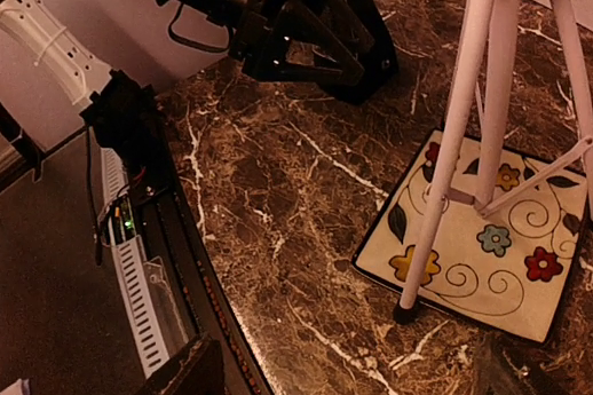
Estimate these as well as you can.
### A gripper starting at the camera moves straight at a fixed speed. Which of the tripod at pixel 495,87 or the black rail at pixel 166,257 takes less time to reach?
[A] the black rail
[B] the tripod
[B] the tripod

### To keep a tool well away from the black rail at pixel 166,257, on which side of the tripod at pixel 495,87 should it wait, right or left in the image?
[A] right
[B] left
[A] right

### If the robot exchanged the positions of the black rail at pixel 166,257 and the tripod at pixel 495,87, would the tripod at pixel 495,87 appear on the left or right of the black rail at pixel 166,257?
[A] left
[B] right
[A] left

